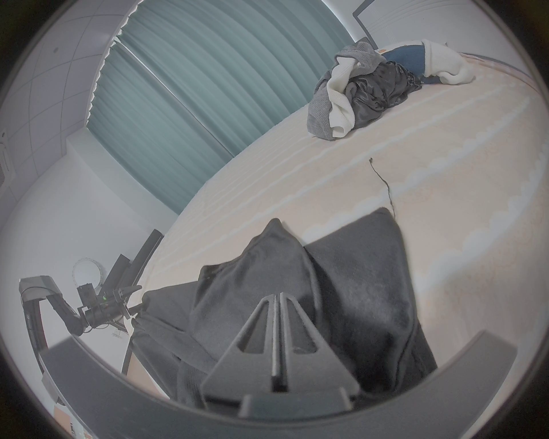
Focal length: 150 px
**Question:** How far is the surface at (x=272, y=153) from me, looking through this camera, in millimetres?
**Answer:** 441 millimetres

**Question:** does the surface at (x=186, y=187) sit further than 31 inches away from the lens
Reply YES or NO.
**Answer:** YES

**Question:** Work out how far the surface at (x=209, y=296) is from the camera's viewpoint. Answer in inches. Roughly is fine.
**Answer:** 6 inches

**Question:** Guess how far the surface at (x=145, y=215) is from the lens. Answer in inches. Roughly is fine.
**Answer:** 74 inches

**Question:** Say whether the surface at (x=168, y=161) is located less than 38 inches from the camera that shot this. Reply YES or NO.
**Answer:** NO

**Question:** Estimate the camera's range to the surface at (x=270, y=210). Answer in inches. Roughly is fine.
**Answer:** 9 inches

